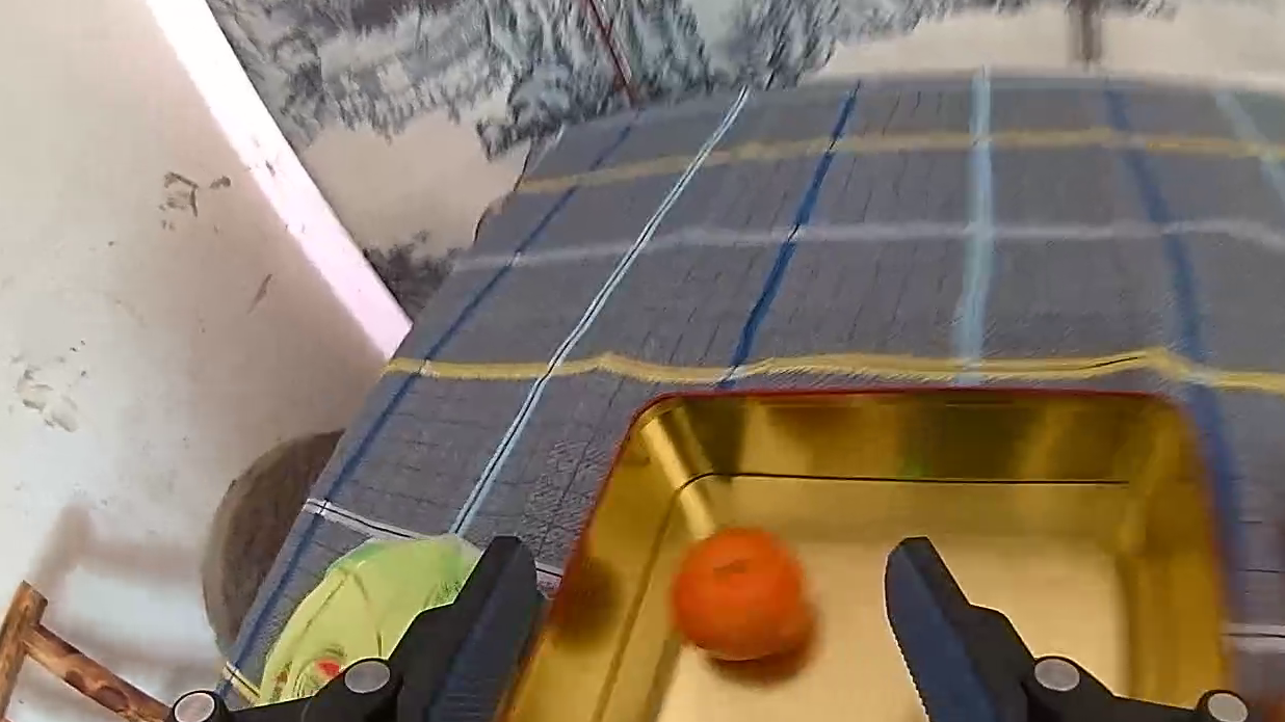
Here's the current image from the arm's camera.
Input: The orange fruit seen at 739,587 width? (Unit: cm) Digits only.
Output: 3.9
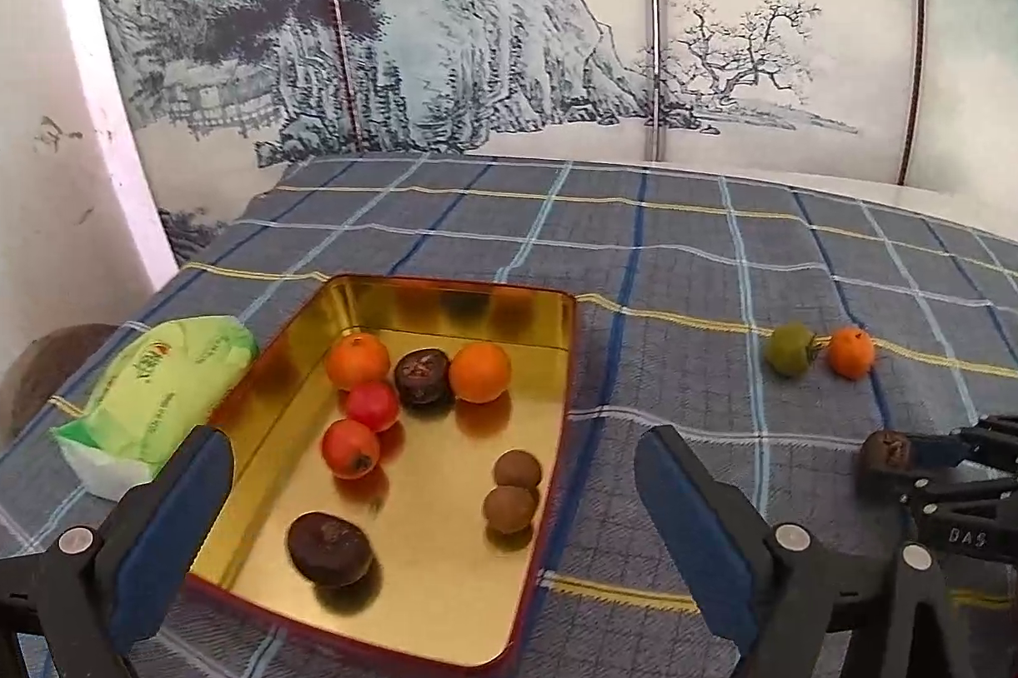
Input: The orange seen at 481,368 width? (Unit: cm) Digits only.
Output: 3.7
